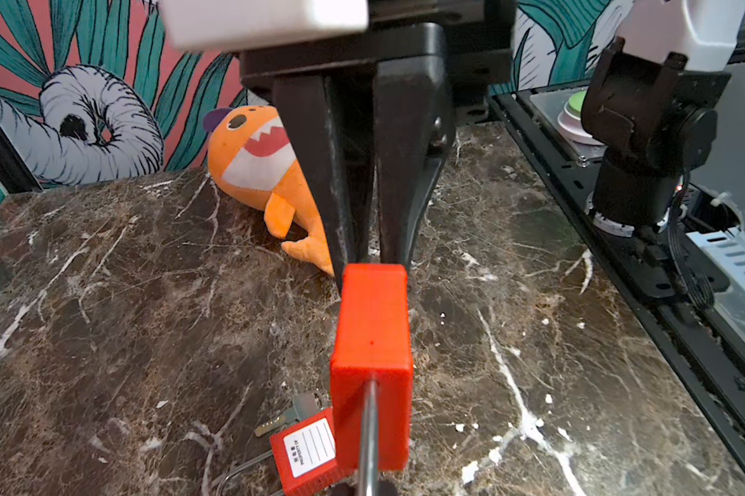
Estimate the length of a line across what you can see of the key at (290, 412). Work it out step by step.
Physical size ≈ 4.8 cm
Edges: (255, 430), (317, 399)
Apparent size = √((317 - 255)² + (430 - 399)²) = 69 px
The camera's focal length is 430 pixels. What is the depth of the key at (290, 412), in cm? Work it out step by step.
Distance = focal length · physical size / apparent size = 430 · 4.8 / 69 = 29.9 cm
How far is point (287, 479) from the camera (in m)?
0.263
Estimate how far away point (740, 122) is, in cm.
51.9
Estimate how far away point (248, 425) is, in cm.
31.3
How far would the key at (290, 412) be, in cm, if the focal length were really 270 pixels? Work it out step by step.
Distance = focal length · physical size / apparent size = 270 · 4.8 / 69 = 18.8 cm
